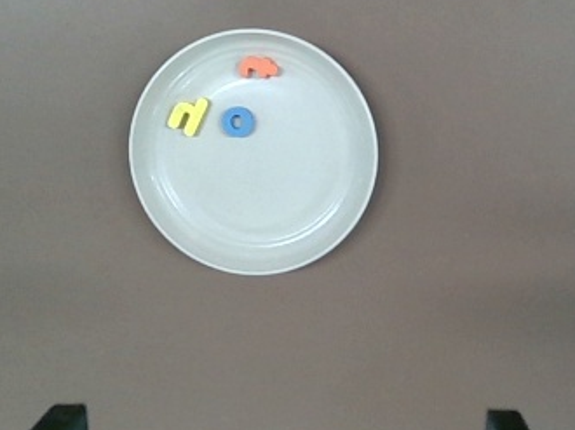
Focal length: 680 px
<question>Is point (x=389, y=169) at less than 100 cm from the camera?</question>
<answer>yes</answer>
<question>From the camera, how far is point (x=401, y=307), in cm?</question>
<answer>58.2 cm</answer>
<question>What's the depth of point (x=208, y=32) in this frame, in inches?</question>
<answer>21.4 in</answer>
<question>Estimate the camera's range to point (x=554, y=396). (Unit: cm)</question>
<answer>58.8 cm</answer>
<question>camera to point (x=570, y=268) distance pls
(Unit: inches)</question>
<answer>22.1 in</answer>
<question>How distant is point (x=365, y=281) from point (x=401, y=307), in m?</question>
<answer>0.039 m</answer>
